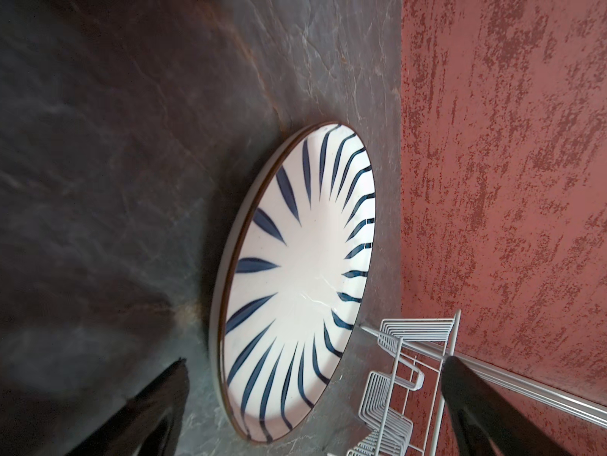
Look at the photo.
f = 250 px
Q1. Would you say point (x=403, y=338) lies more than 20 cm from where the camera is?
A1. Yep

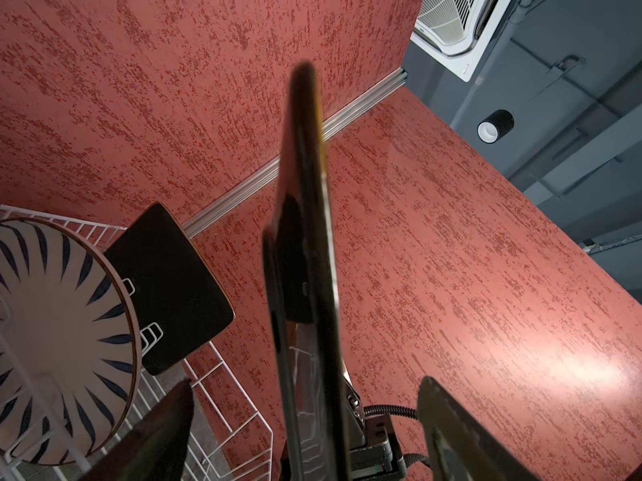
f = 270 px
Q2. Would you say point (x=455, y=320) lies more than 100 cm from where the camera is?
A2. Nope

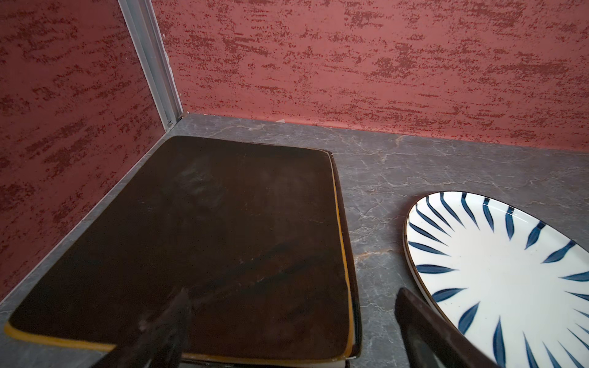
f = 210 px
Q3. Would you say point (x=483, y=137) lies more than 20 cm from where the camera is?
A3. Yep

